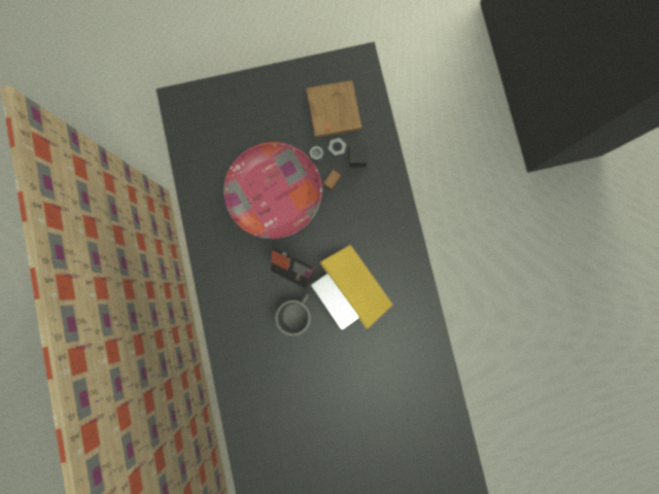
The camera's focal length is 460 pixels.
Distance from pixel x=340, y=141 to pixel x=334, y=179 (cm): 9.8 cm
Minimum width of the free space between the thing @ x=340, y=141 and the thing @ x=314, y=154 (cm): 1.7 cm
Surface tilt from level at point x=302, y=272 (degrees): 72°
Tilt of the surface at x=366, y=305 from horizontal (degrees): 51°
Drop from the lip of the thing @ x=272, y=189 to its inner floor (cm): 2.4 cm
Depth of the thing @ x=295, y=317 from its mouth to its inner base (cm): 8.2 cm
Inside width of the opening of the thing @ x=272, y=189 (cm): 22.5 cm
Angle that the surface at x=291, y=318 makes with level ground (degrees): 0°
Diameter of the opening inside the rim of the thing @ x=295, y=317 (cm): 6.8 cm
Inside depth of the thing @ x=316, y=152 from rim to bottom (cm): 3.0 cm
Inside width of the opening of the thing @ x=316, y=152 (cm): 2.3 cm
